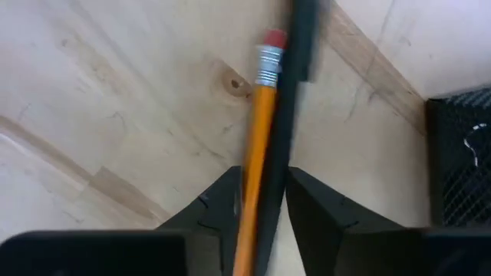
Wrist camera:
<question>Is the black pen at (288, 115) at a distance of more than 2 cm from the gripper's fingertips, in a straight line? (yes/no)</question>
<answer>yes</answer>
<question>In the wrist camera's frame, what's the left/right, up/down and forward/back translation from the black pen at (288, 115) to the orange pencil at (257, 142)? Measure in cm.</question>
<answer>1.2 cm to the left, 1.0 cm down, 0.1 cm forward</answer>
